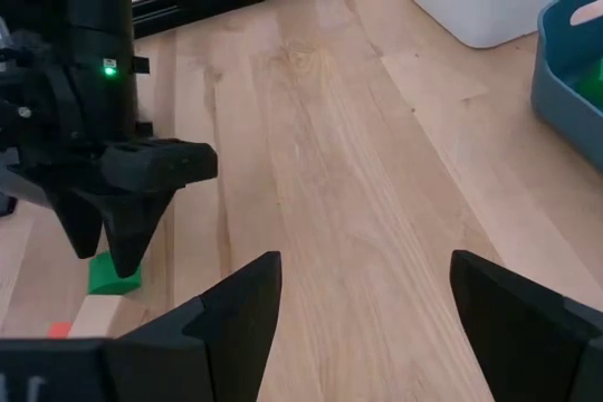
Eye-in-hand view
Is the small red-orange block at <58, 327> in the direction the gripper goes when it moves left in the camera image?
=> yes
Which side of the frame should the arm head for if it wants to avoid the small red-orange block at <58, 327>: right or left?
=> right
